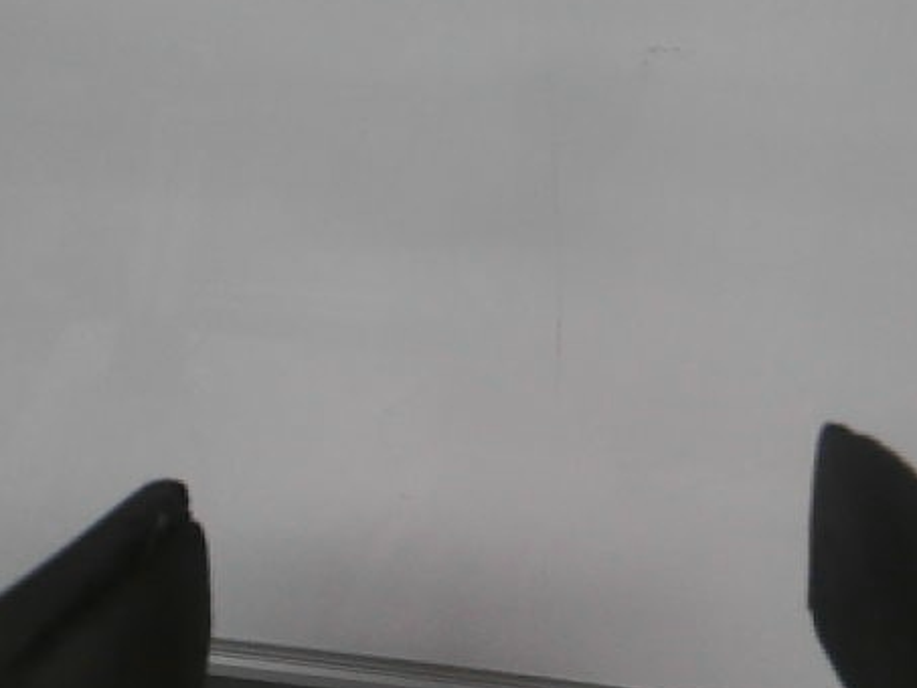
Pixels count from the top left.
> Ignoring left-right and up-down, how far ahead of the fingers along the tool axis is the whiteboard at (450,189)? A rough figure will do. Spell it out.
Two hundred millimetres.
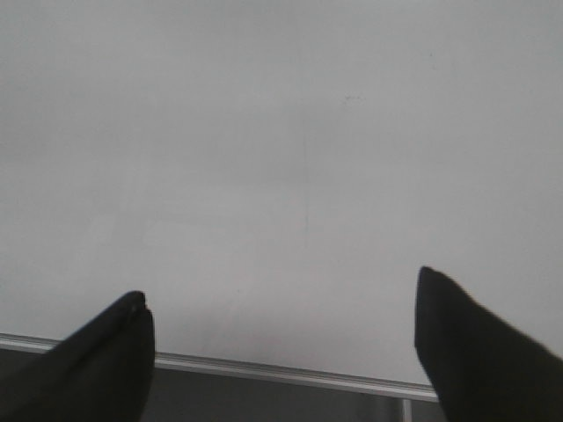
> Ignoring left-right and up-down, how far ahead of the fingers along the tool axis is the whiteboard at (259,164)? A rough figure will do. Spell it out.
Two hundred two millimetres.
